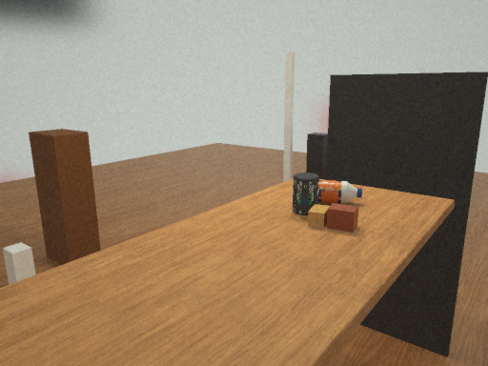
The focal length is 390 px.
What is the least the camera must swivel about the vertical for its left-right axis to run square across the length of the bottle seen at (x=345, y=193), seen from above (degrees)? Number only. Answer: 78
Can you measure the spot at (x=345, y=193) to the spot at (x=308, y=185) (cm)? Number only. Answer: 16.1
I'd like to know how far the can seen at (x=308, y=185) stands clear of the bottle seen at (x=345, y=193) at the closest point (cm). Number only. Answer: 3.7
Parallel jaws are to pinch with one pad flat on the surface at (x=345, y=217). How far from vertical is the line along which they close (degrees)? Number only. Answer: 90
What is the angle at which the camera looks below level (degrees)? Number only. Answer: 14
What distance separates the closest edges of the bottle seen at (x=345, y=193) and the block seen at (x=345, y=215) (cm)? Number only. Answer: 14.7
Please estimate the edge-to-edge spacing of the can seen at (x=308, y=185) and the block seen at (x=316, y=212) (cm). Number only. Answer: 1.9
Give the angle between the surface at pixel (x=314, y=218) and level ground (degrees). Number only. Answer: 90
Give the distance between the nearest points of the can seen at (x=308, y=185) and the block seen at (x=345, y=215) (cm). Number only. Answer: 7.0
